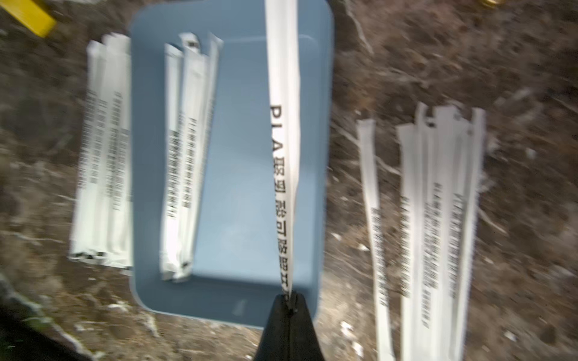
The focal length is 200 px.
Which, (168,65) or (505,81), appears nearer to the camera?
(505,81)

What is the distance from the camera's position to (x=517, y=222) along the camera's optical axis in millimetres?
180

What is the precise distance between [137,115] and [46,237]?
227mm

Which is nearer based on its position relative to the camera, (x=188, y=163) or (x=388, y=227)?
(x=388, y=227)

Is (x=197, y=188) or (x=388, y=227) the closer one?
(x=388, y=227)

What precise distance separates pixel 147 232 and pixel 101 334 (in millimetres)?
170

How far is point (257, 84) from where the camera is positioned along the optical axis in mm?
207

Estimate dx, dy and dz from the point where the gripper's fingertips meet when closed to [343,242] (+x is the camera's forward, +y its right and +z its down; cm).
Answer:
(11.0, 5.7, 0.3)

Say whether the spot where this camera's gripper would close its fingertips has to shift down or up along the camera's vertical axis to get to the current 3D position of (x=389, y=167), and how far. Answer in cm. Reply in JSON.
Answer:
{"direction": "up", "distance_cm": 6.7}

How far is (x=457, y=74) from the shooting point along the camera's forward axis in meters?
0.18

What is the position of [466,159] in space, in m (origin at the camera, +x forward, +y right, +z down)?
(0.180, 0.161, -0.021)

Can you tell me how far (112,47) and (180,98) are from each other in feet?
0.35

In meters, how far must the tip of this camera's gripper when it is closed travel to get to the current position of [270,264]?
0.12

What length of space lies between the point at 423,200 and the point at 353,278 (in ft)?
0.32

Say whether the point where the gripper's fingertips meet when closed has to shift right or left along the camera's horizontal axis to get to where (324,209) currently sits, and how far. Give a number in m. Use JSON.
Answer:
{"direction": "right", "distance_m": 0.039}

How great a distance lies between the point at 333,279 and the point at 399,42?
0.728 feet

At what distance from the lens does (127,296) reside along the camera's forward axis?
0.25m

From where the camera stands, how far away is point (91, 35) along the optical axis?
240mm

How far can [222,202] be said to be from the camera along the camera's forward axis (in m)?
0.22

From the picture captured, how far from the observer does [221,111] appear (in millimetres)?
215

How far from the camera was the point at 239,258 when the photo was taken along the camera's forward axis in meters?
0.22

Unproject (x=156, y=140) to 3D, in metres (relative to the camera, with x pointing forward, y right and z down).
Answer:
(0.213, -0.136, -0.043)

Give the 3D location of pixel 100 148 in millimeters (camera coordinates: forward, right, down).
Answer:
(238, -218, -41)

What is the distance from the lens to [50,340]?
0.27 metres

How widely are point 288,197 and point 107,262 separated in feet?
0.93
